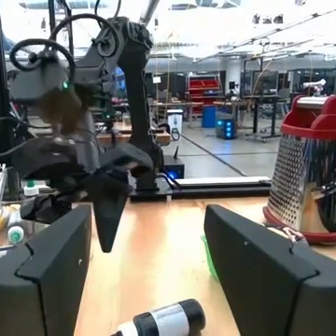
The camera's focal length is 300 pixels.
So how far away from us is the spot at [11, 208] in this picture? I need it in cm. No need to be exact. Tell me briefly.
54 cm from the camera.
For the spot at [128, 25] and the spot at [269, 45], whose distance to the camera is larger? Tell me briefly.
The spot at [269, 45], I'd say.
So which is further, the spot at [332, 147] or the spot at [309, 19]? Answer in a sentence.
I'd go with the spot at [309, 19].
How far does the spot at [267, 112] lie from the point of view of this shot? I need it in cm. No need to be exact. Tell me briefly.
Roughly 637 cm.
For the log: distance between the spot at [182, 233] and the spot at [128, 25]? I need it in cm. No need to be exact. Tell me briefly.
Somewhere around 41 cm.
